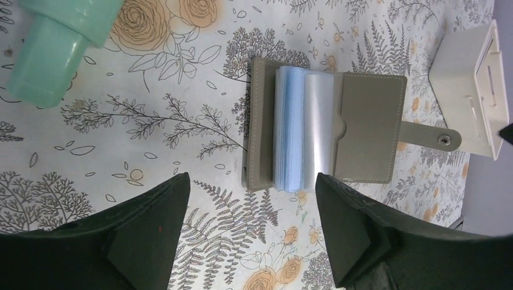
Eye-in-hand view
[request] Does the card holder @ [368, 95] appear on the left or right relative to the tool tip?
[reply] right
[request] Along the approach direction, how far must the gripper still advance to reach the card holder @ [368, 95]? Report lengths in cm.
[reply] ~10.9 centimeters
